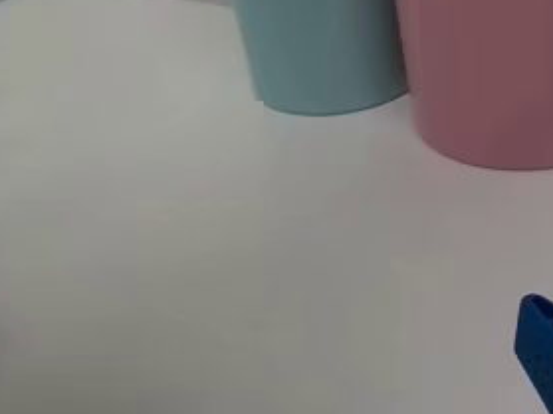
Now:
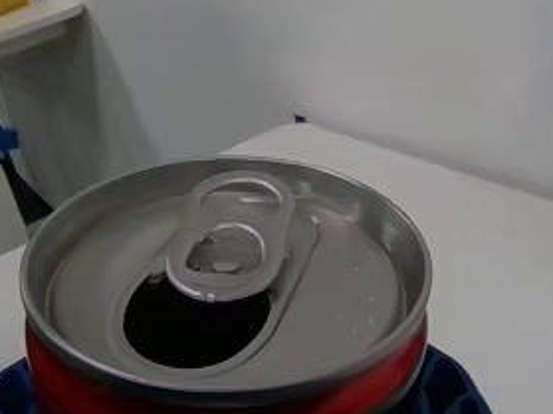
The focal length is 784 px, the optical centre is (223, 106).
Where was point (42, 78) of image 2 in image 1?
out of view
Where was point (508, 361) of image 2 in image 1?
[172, 91]
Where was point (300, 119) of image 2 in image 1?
out of view
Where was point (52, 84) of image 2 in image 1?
out of view
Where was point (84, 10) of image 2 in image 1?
out of view
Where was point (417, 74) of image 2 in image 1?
out of view
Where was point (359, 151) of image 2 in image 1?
out of view
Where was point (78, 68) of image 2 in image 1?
out of view
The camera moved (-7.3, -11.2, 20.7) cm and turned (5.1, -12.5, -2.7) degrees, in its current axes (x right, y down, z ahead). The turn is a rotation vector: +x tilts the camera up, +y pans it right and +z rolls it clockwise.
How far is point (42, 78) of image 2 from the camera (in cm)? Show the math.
In image 1: out of view, so can't triangulate
Depth ≈ 221.8 cm
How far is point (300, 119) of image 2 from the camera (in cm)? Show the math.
In image 1: out of view, so can't triangulate
Depth ≈ 101.2 cm
